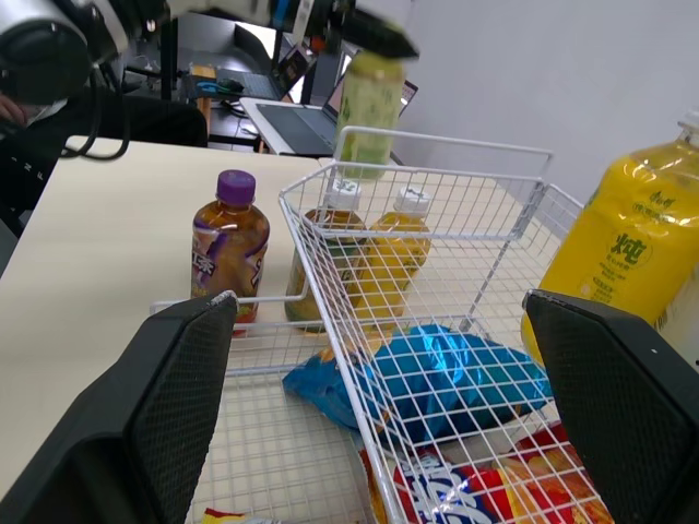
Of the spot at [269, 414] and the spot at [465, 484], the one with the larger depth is the spot at [269, 414].
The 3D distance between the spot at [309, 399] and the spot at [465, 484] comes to 13.8 cm.
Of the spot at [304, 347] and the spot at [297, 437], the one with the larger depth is the spot at [304, 347].
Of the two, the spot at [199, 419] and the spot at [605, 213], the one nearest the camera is the spot at [199, 419].
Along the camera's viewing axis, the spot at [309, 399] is 33.6 cm out.
